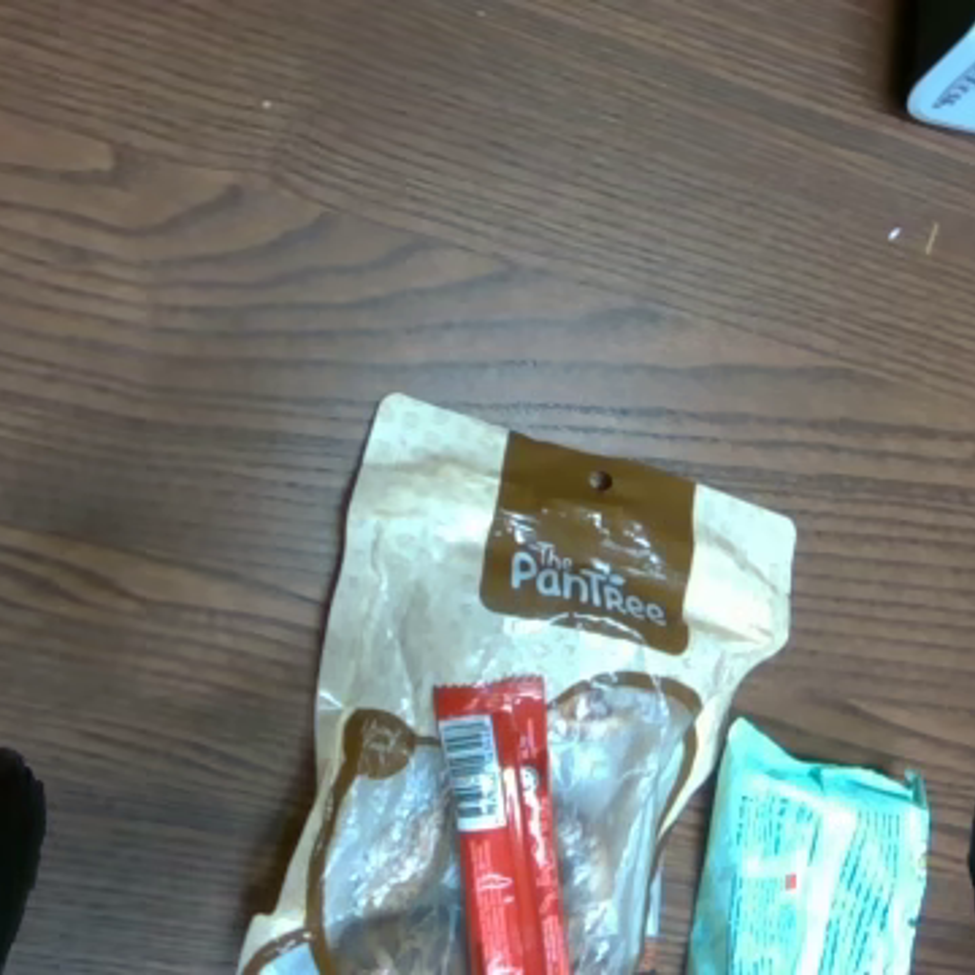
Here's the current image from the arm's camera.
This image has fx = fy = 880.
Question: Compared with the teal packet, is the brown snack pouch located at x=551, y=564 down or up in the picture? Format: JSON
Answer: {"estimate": "up"}

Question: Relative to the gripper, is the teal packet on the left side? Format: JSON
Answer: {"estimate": false}

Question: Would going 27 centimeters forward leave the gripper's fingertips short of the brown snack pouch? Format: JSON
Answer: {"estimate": false}

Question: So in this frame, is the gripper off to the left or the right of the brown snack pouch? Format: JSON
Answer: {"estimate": "left"}

